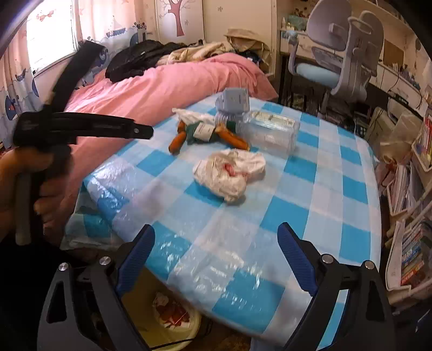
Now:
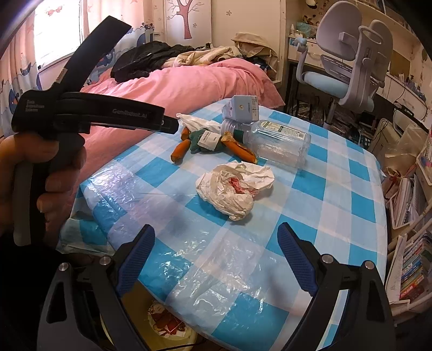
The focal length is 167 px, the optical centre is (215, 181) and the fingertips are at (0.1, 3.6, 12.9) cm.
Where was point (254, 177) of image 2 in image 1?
[246, 162]
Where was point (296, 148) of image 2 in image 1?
[286, 135]
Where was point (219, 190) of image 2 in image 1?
[214, 175]
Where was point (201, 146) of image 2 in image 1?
[196, 137]
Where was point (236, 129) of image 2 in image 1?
[229, 120]
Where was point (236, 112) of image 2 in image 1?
[227, 104]
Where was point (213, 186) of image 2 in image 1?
[208, 171]
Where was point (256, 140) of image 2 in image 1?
[248, 130]
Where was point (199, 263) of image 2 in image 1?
[198, 242]
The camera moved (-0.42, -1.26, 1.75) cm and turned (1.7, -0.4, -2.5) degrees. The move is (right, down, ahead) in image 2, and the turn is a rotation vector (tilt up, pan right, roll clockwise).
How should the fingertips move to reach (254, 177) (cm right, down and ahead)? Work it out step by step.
Same point in image 1: (246, 162)
Lens distortion: small
Without the rotation = (246, 162) rotated by (-1.7, 0.4, 2.5) degrees = (248, 168)
Disparity in y = 168 - 177 = -9 px, too small to triangulate
Depth ≈ 22.4 cm
Right of the camera = (x - centre x) * depth / focal length = (254 - 215) * 22.4 / 167 = 5.2 cm
Down from the camera = (y - centre y) * depth / focal length = (177 - 181) * 22.4 / 167 = -0.5 cm
From the fingertips = (right, down, depth) - fingertips = (5.2, -0.5, 22.4) - (0.1, 3.6, 12.9) = (5.1, -4.1, 9.5) cm
Between the fingers? no
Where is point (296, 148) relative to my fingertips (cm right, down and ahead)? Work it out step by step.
Same point in image 1: (286, 135)
Lens distortion: too large to triangulate
Depth ≈ 23.8 cm
Right of the camera ≈ 12.7 cm
Down from the camera ≈ -5.2 cm
From the fingertips = (right, down, depth) - fingertips = (12.7, -5.2, 23.8) - (0.1, 3.6, 12.9) = (12.6, -8.8, 10.9) cm
Between the fingers? no
